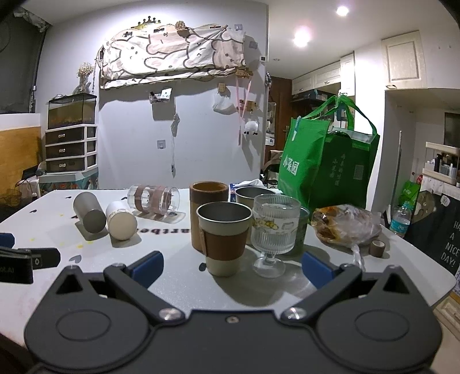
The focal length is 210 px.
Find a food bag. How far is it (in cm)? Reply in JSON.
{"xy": [345, 224], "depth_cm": 41.5}
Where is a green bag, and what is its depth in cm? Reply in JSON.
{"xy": [322, 161], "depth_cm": 48.4}
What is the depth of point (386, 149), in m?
1.462
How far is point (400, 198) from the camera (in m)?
1.547
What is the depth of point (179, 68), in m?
1.120
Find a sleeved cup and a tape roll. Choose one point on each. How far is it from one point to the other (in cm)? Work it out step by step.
Sleeved cup: pixel (223, 237), depth ≈ 29.7 cm
Tape roll: pixel (377, 248), depth ≈ 37.1 cm
Difference in the image plane ≈ 32.2 cm
Depth difference = 37.1 - 29.7 = 7.4 cm
Distance = √(difference in the image plane² + depth difference²) = √(32.2² + 7.4²) = 33.0 cm
